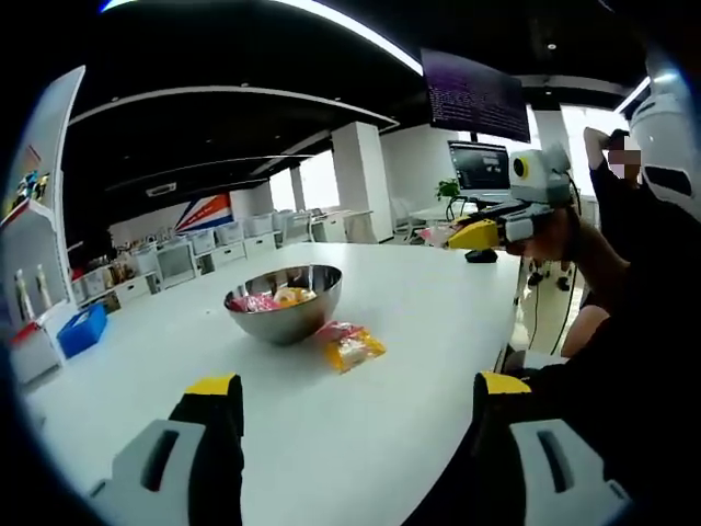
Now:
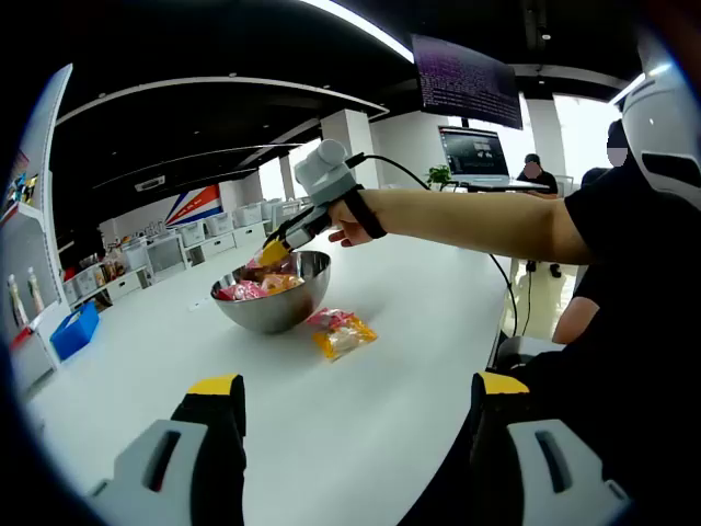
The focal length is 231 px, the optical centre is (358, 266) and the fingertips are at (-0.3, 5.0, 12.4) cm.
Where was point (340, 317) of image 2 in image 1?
[350, 330]
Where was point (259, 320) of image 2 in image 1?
[270, 331]
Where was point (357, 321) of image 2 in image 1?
[366, 335]
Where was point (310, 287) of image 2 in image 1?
[322, 301]
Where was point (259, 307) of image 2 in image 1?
[271, 319]
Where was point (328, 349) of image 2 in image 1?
[337, 361]
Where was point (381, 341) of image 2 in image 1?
[389, 354]
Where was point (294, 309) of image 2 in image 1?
[305, 322]
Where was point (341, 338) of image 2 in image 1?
[350, 350]
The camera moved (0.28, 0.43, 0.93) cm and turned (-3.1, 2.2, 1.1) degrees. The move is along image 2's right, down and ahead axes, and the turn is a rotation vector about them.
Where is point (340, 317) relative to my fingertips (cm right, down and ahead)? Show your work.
Same point in image 1: (350, 330)
Lens distortion: small
Without the rotation = (350, 330) rotated by (3.1, -2.2, -1.1) degrees = (342, 317)
Disparity in x = 342 - 340 = 2 px, too small to triangulate
Estimated depth ≈ 32.7 cm
Right of the camera = (x - centre x) × depth / focal length = (340 - 358) × 32.7 / 231 = -2.5 cm
Down from the camera = (y - centre y) × depth / focal length = (317 - 266) × 32.7 / 231 = 7.2 cm
Offset = (right, down, depth) - fingertips = (-2.5, 7.2, 32.7) - (-0.3, 5.0, 12.4) = (-2.2, 2.2, 20.3) cm
Between the fingers? no
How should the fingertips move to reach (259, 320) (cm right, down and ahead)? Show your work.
Same point in image 1: (270, 331)
Lens distortion: small
Without the rotation = (270, 331) rotated by (3.1, -2.2, -1.1) degrees = (262, 320)
Disparity in x = 262 - 259 = 3 px, too small to triangulate
Estimated depth ≈ 27.4 cm
Right of the camera ≈ -12.9 cm
Down from the camera ≈ 6.9 cm
Offset = (right, down, depth) - fingertips = (-12.9, 6.9, 27.4) - (-0.3, 5.0, 12.4) = (-12.6, 1.9, 15.0) cm
Between the fingers? no
